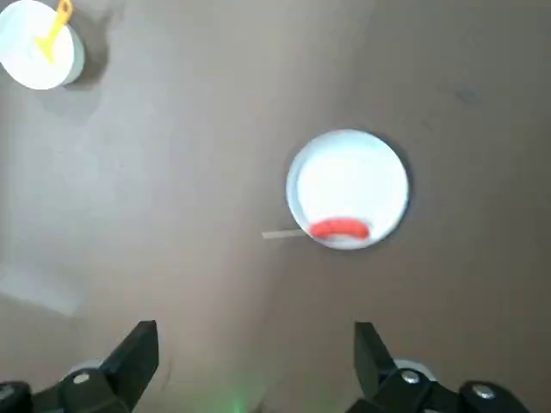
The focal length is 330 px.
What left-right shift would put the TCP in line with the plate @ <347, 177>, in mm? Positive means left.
-120
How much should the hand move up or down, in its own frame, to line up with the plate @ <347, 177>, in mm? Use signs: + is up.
59
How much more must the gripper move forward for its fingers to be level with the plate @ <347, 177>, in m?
0.386
